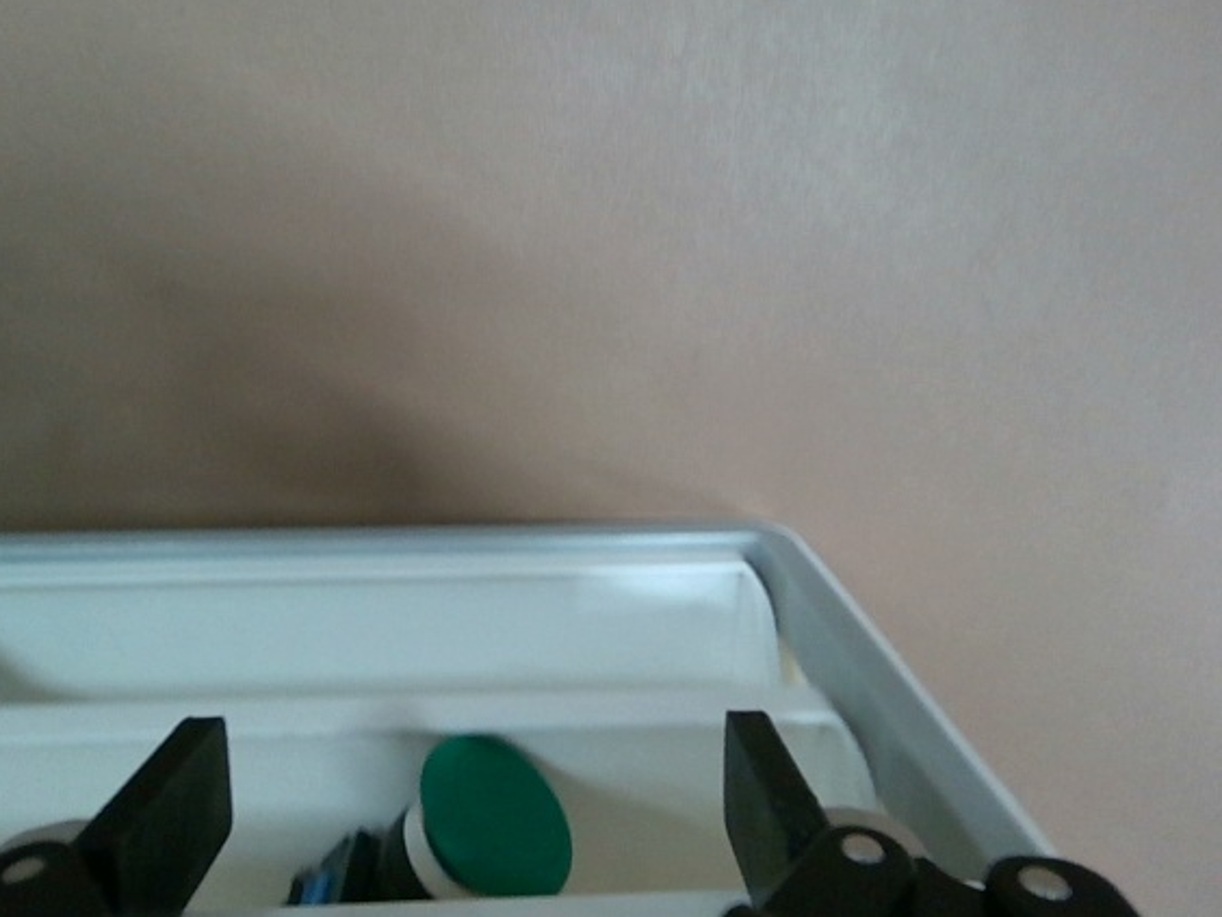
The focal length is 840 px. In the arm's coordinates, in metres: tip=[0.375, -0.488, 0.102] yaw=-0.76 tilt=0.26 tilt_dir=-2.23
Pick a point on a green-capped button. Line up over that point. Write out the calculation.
Green-capped button: at (497, 820)
Spot straight below the gripper: (491, 498)
Error right in the picture ≈ 0.002 m
Error up in the picture ≈ -0.024 m
Picture right, in the arm's axes = (cos(yaw), sin(yaw)) = (cos(-0.76), sin(-0.76)) = (0.725, -0.689)
Picture up, in the arm's axes = (-sin(yaw), cos(yaw)) = (0.689, 0.725)
Move = error right * picture right + error up * picture up = 0.002 * (0.725, -0.689) + (-0.024) * (0.689, 0.725) = (-0.015, -0.019) m
New position = tip + move = (0.375, -0.488) + (-0.015, -0.019) = (0.360, -0.507) m
Distance to move = sqrt((-0.015)^2 + (-0.019)^2) = 0.024 m
Already lined up (within 0.02 m)? 0.024 >= 0.02, so no
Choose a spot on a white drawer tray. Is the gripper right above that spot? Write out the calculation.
White drawer tray: at (267, 753)
Spot straight below the gripper: (491, 498)
Error right in the picture ≈ -0.049 m
Error up in the picture ≈ -0.017 m
Picture right, in the arm's axes = (cos(yaw), sin(yaw)) = (cos(-0.76), sin(-0.76)) = (0.725, -0.689)
Picture up, in the arm's axes = (-sin(yaw), cos(yaw)) = (0.689, 0.725)
Move = error right * picture right + error up * picture up = -0.049 * (0.725, -0.689) + (-0.017) * (0.689, 0.725) = (-0.047, 0.021) m
New position = tip + move = (0.375, -0.488) + (-0.047, 0.021) = (0.328, -0.467) m
Distance to move = sqrt((-0.047)^2 + 0.021^2) = 0.051 m
Lined up (within 0.02 m)? 0.051 >= 0.02, so no
